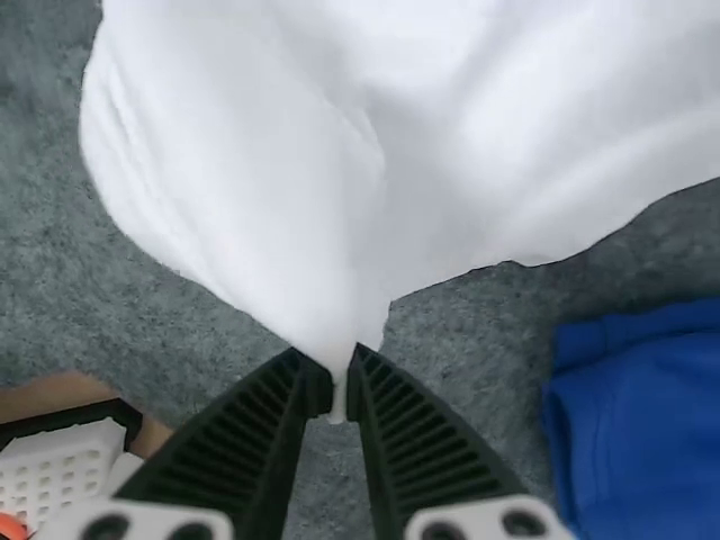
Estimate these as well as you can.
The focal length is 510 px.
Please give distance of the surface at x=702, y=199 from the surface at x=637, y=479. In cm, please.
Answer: I'd say 11.5 cm.
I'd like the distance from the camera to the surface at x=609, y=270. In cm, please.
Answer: Estimated at 20.3 cm.
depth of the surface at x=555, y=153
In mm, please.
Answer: Estimated at 179 mm.
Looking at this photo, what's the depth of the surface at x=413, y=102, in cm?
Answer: About 17.5 cm.
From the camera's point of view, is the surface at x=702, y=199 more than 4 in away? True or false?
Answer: true
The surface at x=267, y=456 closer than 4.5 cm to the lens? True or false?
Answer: false
